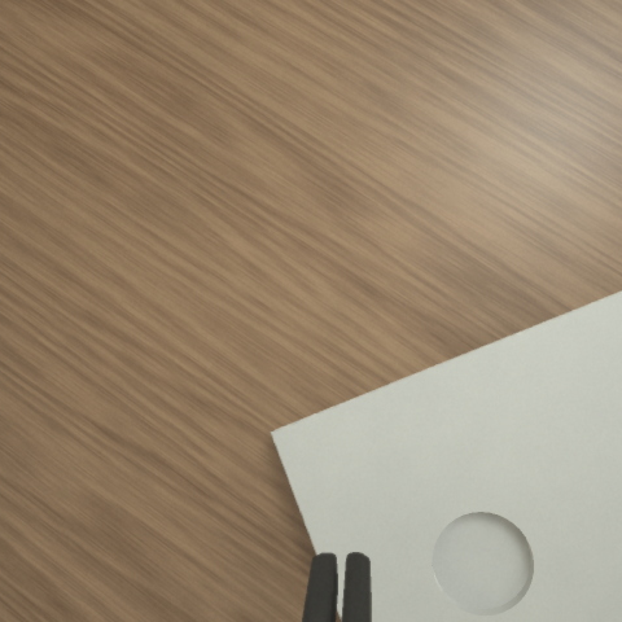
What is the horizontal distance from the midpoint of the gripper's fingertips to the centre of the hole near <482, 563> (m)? 0.038
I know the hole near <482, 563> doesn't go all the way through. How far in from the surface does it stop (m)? 0.005
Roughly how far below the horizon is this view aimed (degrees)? 79
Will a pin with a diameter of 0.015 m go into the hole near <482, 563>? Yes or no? yes
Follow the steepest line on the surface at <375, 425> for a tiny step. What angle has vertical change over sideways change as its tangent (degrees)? 0
